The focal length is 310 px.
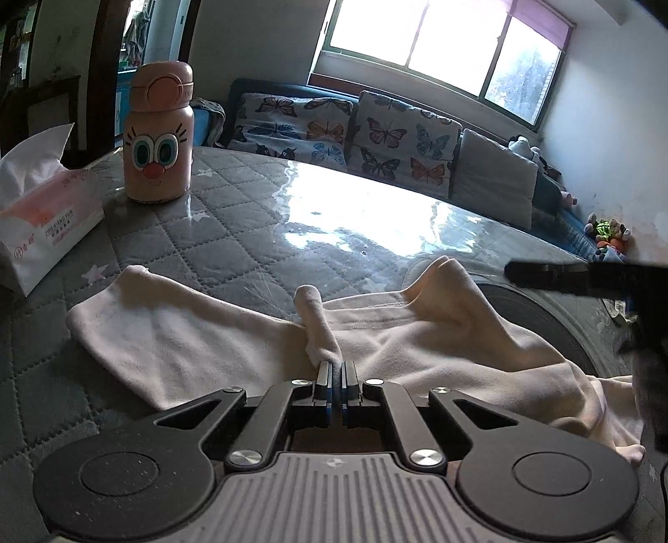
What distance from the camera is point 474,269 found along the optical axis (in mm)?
348

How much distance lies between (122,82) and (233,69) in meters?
1.50

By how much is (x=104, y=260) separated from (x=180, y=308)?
101 mm

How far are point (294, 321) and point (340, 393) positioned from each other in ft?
0.33

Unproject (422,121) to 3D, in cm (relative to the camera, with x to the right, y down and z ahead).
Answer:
(46.3, -93.4, 145.6)

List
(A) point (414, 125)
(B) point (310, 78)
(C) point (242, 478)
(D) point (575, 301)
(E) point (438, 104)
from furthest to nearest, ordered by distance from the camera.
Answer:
(E) point (438, 104) → (B) point (310, 78) → (A) point (414, 125) → (D) point (575, 301) → (C) point (242, 478)

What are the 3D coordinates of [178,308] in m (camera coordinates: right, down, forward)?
(-0.101, 0.009, 0.181)

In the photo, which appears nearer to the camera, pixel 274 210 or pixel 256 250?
pixel 256 250

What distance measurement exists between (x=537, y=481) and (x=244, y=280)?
8.74 inches

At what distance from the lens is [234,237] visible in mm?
270

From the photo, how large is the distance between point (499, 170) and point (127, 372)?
1975mm

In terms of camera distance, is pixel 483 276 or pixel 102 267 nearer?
pixel 102 267

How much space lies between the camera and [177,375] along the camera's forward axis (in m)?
0.15

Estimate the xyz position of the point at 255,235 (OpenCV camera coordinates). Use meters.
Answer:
(-0.076, -0.054, 0.281)

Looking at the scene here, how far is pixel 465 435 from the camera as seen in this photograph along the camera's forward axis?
66 millimetres

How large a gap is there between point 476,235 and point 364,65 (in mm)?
2175

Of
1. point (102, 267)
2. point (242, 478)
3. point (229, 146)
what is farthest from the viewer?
point (229, 146)

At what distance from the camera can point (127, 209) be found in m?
0.26

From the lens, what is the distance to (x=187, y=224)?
26.7 cm

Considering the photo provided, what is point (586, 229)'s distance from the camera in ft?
4.83

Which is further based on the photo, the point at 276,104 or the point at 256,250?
the point at 276,104

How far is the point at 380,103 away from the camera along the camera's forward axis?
56.31 inches

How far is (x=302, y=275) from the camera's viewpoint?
254mm
